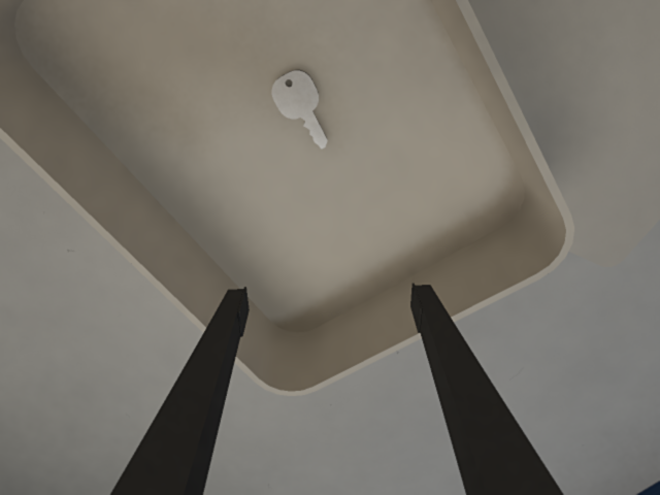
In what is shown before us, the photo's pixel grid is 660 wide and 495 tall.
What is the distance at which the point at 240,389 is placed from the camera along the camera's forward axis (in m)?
0.374

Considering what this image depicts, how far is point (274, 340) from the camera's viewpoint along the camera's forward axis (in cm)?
32.3

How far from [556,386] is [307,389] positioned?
0.701 feet

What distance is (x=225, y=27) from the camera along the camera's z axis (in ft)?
0.792

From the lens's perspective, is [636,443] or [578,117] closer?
[578,117]

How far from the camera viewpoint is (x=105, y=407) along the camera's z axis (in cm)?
38.6

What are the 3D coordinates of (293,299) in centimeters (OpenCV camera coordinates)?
(-2.6, 3.7, 32.5)

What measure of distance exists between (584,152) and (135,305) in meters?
0.315

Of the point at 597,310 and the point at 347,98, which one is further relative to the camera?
the point at 597,310

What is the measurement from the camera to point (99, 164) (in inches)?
10.16

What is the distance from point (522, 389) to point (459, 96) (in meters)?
0.244

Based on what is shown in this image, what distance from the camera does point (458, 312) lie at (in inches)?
10.20

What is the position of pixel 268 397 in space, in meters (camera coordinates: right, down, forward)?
(-0.050, 0.123, 0.378)

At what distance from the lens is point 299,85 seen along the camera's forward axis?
252mm

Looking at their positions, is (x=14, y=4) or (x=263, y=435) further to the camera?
(x=263, y=435)

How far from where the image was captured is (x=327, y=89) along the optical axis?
256 mm

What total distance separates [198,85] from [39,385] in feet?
0.934

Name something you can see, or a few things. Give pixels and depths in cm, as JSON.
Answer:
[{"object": "bin", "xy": [256, 179], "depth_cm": 28.2}, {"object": "key", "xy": [299, 102], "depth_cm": 25.6}]
